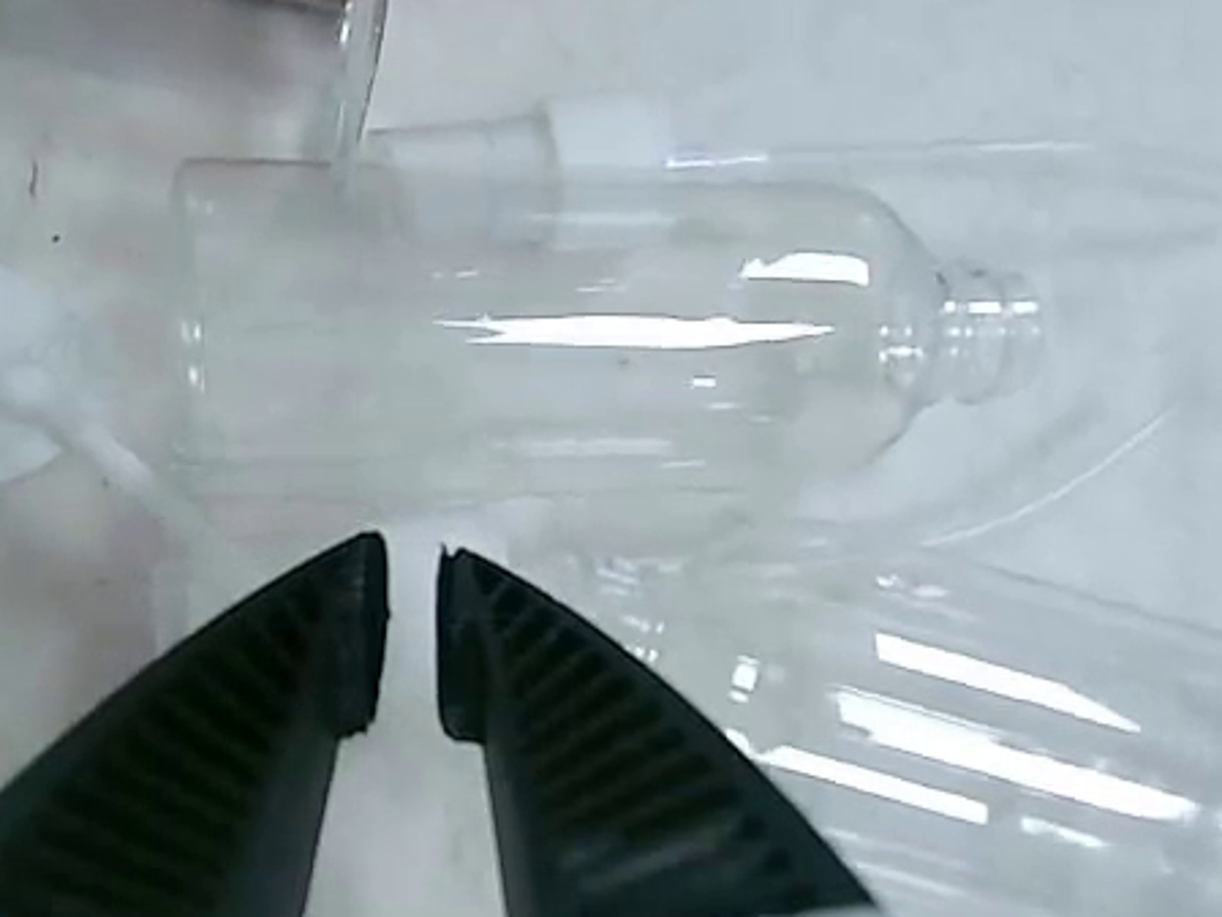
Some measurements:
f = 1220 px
the bottle at 404,336 maximum length (cm):
13
the bottle at 404,336 depth (from camera) (cm):
18
